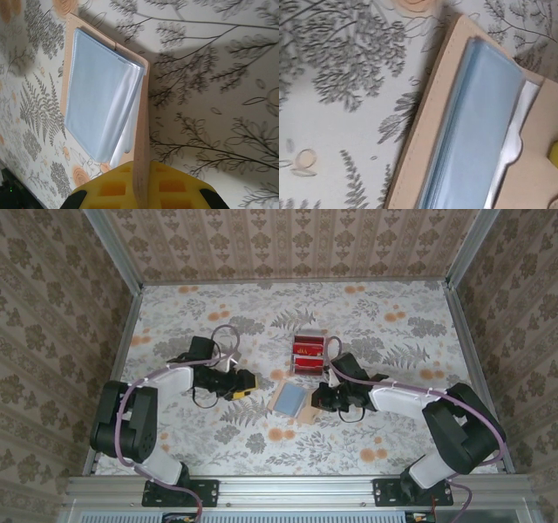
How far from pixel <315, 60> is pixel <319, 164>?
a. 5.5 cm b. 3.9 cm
b

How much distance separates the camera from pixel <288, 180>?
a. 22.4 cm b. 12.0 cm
b

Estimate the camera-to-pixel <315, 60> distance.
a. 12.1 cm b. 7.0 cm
a

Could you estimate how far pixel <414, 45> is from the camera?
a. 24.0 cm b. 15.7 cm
b

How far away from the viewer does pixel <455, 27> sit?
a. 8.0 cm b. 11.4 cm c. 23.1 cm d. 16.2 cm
d

